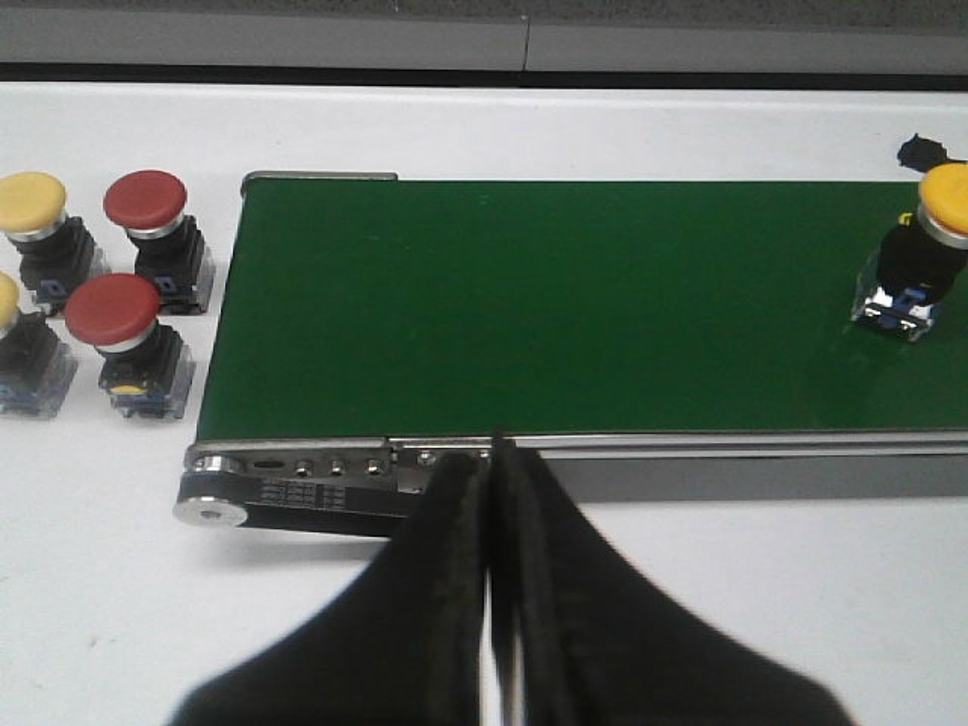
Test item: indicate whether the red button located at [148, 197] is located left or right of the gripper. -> left
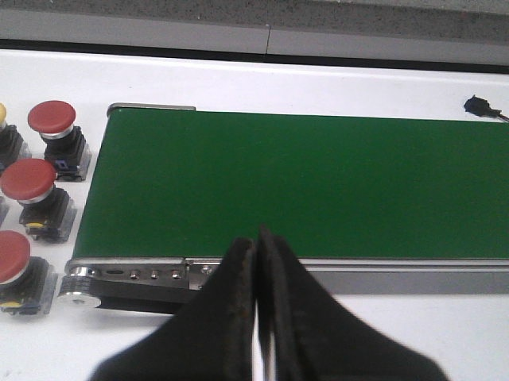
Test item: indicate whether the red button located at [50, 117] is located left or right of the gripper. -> left
